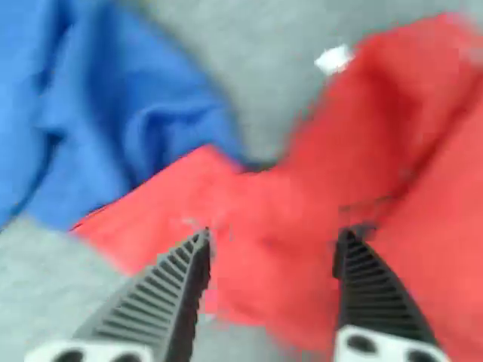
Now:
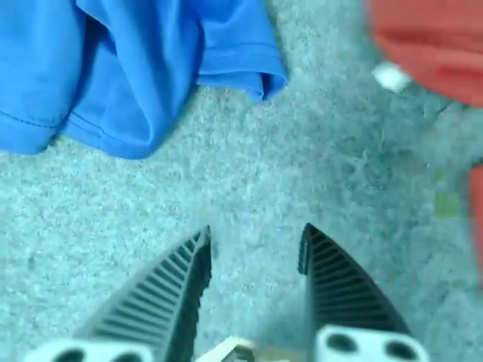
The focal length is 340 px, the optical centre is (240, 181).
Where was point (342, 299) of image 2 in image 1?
on the gripper
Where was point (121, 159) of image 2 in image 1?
[81, 242]
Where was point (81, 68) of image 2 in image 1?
[43, 164]
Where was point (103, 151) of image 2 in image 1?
[61, 231]
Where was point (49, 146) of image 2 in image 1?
[7, 225]
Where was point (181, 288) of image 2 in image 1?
on the gripper
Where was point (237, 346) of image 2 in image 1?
out of view
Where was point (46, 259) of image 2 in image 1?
[1, 332]
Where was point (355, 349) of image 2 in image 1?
on the gripper
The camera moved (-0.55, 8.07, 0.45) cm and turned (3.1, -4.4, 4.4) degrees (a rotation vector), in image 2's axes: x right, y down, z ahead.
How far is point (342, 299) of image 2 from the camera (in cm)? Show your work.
Match in image 1: it moves with the camera, so can't triangulate
Depth by eye ≈ 8.9 cm
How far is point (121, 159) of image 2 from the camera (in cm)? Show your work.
Match in image 1: (81, 242)
Lens distortion: small
With the camera's turn undone = (81, 242) rotated by (-3.1, 4.4, -4.4) degrees = (116, 270)
Shift in y = 270 - 159 = 111 px
Pixels from centre = 270 - 181 = 89 px
Depth = (focal length * move down - pixels from centre * move ahead) / shift = (340 * 8.07 - 89 * 0.45) / 111 = (2743.8 - 40.05) / 111 = 2703.75 / 111 = 24.4 cm
